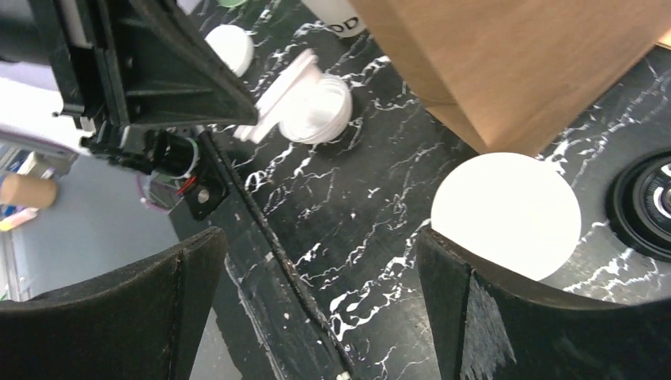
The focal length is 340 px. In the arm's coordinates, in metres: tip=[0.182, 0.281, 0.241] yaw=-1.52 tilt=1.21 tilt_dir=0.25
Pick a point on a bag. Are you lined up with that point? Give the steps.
Bag: at (506, 63)
Where the gripper would land if lowered vertically: (430, 266)
Gap right in the image ≈ 0.085 m
Gap up in the image ≈ 0.076 m
Image right, in the arm's axes = (cos(yaw), sin(yaw)) = (cos(-1.52), sin(-1.52)) = (0.051, -0.999)
Image up, in the arm's axes = (-sin(yaw), cos(yaw)) = (0.999, 0.051)
Move = gap right · image right + gap up · image up = 0.085 · (0.051, -0.999) + 0.076 · (0.999, 0.051) = (0.080, -0.081) m
New position = tip + move = (0.182, 0.281) + (0.080, -0.081) = (0.262, 0.200) m
Length of the move = √(0.080² + (-0.081)²) = 0.114 m
Lined up (within 0.02 m)? 0.114 ≥ 0.02, so no
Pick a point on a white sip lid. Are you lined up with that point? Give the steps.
White sip lid: at (506, 207)
Where the gripper would land if lowered vertically: (430, 266)
Gap right in the image ≈ 0.075 m
Gap up in the image ≈ 0.027 m
Image right, in the arm's axes = (cos(yaw), sin(yaw)) = (cos(-1.52), sin(-1.52)) = (0.051, -0.999)
Image up, in the arm's axes = (-sin(yaw), cos(yaw)) = (0.999, 0.051)
Move = gap right · image right + gap up · image up = 0.075 · (0.051, -0.999) + 0.027 · (0.999, 0.051) = (0.031, -0.074) m
New position = tip + move = (0.182, 0.281) + (0.031, -0.074) = (0.213, 0.207) m
Length of the move = √(0.031² + (-0.074)²) = 0.080 m
Lined up (within 0.02 m)? 0.080 ≥ 0.02, so no
